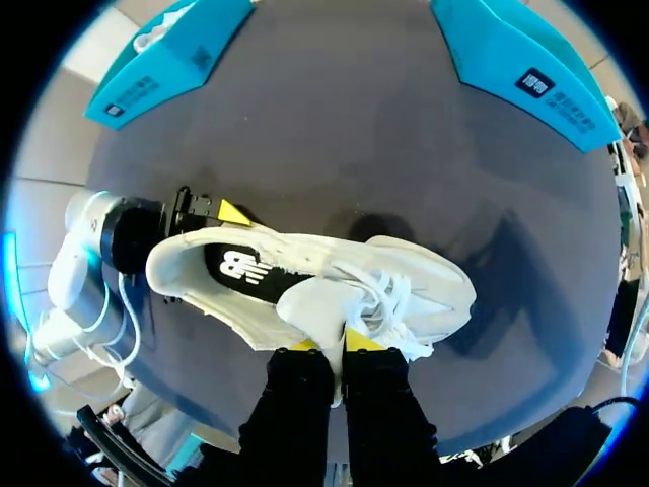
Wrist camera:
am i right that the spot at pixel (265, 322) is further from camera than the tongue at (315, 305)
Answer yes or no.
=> yes
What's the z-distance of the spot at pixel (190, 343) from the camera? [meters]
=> Depth: 0.245m.
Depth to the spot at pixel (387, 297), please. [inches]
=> Around 5.2in.
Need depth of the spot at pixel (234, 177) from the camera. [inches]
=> Approximately 9.0in.
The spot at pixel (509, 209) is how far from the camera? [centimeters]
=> 20.6cm, roughly.
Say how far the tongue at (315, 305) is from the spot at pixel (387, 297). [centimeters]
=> Approximately 4.8cm.
